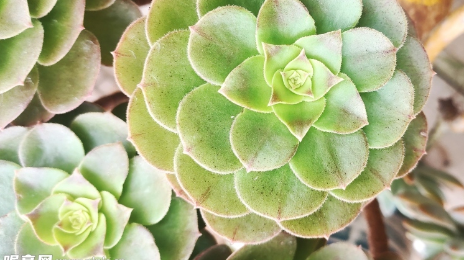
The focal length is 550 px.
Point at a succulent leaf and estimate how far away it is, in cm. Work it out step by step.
Location: (168, 77)
Endpoints: (162, 125), (175, 31)
Size in the image = sqrt((175 - 162)^2 + (125 - 31)^2) = 95 px
Physical size ≈ 3.3 cm
Depth = focal length * physical size / size in the image = 550 * 3.3 / 95 = 19.1 cm
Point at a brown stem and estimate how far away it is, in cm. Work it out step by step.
Location: (375, 229)
Endpoints: (371, 200), (380, 257)
Size in the image = sqrt((380 - 371)^2 + (257 - 200)^2) = 58 px
Physical size ≈ 2.8 cm
Depth = focal length * physical size / size in the image = 550 * 2.8 / 58 = 26.6 cm
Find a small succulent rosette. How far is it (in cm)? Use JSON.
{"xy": [275, 84], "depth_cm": 18.9}
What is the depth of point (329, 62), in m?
0.188
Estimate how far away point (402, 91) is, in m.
0.191
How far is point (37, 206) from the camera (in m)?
0.211
